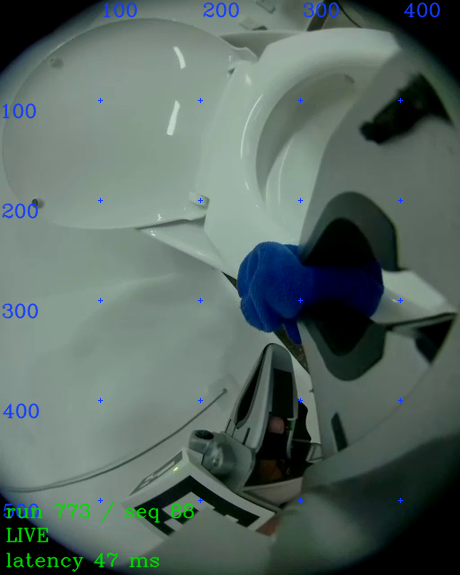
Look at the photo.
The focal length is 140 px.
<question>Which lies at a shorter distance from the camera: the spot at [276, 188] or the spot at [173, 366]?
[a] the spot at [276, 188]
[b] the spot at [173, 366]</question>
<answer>[a] the spot at [276, 188]</answer>
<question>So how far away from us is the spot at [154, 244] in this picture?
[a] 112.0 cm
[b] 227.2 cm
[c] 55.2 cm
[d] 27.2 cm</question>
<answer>[c] 55.2 cm</answer>
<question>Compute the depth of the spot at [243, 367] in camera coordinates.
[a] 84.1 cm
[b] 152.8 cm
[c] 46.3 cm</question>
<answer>[c] 46.3 cm</answer>
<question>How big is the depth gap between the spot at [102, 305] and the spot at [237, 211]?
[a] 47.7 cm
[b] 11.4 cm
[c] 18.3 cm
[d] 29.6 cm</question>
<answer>[d] 29.6 cm</answer>
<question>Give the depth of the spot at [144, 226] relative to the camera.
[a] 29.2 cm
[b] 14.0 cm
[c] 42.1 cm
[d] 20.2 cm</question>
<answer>[d] 20.2 cm</answer>
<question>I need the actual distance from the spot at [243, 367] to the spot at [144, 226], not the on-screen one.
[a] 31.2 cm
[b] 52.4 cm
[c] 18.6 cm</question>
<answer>[b] 52.4 cm</answer>
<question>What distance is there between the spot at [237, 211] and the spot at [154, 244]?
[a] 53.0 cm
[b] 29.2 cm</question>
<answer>[a] 53.0 cm</answer>
